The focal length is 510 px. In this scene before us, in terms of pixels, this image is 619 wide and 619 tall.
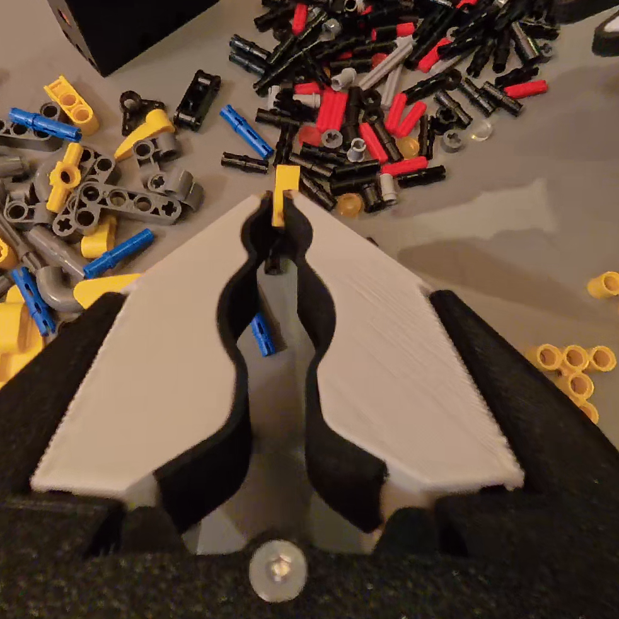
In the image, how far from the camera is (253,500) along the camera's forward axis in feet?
0.495

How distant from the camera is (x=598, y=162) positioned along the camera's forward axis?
182mm

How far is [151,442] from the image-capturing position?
0.232ft

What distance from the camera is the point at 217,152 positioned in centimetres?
17.2

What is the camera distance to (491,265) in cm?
17.1

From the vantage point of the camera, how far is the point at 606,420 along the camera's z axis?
0.536 feet

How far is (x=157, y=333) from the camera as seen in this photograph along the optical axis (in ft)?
0.284

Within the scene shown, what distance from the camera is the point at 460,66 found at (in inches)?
7.30

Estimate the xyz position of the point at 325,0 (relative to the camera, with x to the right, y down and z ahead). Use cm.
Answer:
(0.6, -11.7, 17.8)

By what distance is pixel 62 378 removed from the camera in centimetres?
7.8
